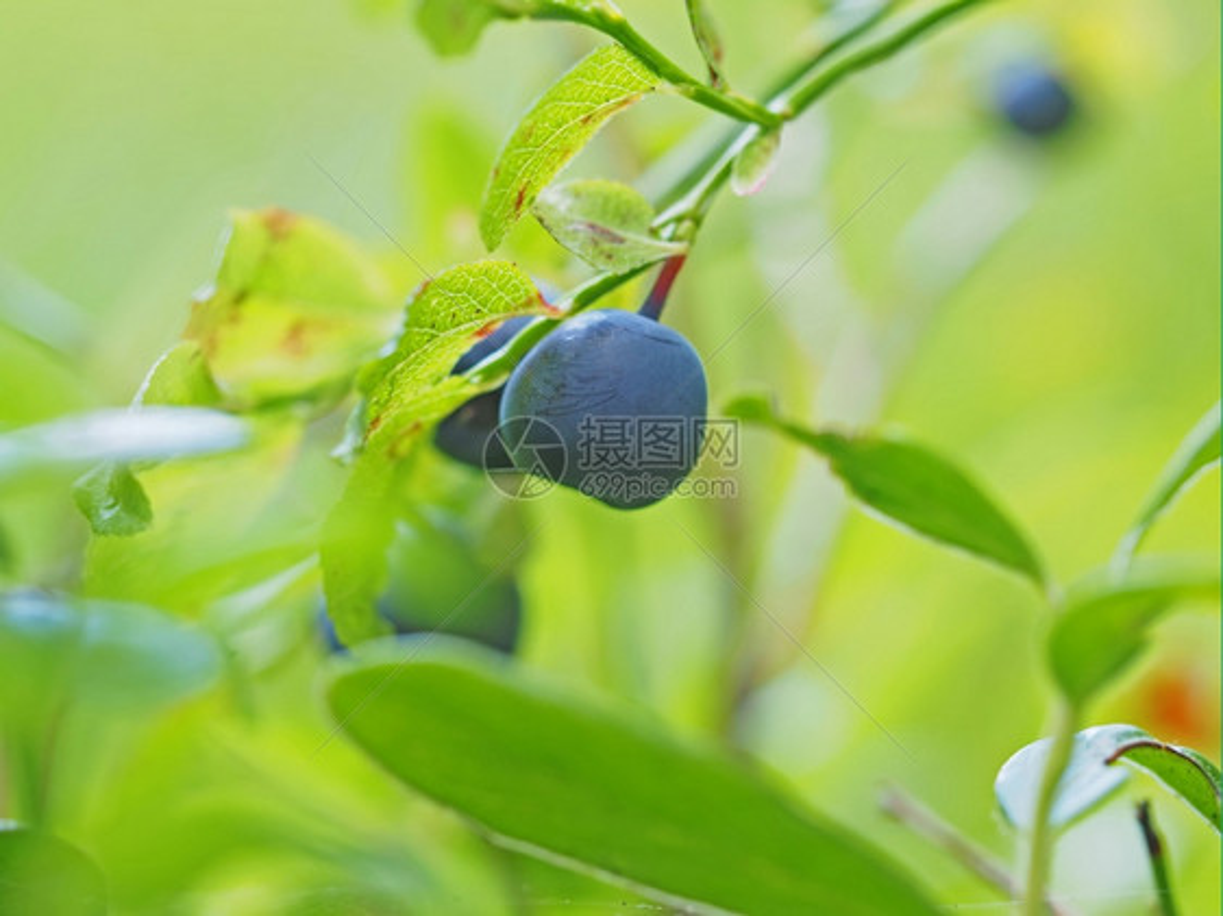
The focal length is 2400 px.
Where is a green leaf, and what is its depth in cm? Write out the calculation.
Position in the image: (408, 423)
Edge pixels: (334, 623), (482, 262)
Size in the image = sqrt((482 - 334)^2 + (623 - 262)^2) = 390 px
Real size ≈ 1.5 cm
Depth = focal length * real size / size in the image = 2400 * 1.5 / 390 = 9.2 cm
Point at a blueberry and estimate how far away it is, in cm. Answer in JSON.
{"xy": [608, 407], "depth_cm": 9.5}
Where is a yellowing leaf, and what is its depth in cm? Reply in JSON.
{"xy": [560, 131], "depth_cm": 9.2}
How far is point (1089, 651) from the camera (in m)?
0.085
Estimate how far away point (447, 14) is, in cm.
10.2
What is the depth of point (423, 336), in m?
0.092
